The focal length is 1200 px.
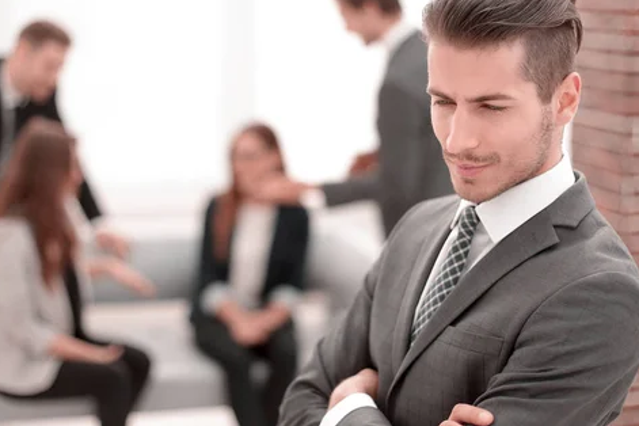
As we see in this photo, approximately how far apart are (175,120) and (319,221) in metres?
1.01

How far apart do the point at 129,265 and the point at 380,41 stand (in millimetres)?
1524

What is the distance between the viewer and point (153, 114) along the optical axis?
673cm

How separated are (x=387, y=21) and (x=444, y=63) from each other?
2700 mm

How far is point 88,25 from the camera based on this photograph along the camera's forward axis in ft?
21.5

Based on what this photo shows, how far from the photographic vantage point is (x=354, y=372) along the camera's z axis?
6.35 ft

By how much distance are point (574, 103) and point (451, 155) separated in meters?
0.19

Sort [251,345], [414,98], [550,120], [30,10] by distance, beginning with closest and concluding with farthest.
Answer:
[550,120], [414,98], [251,345], [30,10]

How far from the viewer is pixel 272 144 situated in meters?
4.73

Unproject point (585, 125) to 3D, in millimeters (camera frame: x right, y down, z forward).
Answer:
(1090, -359, 4918)

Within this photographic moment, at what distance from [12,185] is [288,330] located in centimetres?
118

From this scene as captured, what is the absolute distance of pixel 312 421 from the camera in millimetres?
1916

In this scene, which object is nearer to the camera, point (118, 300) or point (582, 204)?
point (582, 204)

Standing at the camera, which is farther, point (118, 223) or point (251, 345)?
point (118, 223)

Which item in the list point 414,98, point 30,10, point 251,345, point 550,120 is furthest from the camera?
point 30,10

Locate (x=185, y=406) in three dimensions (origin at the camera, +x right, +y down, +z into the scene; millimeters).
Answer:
(-505, 727, 4505)

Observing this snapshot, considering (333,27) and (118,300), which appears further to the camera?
(333,27)

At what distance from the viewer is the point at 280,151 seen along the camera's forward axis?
4.79 metres

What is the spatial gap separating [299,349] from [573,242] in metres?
3.08

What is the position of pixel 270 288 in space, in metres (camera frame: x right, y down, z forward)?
(-0.20, 0.30, 4.80)

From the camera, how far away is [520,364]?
4.98ft

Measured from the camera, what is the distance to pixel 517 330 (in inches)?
60.7

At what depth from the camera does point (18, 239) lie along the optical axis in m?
4.21
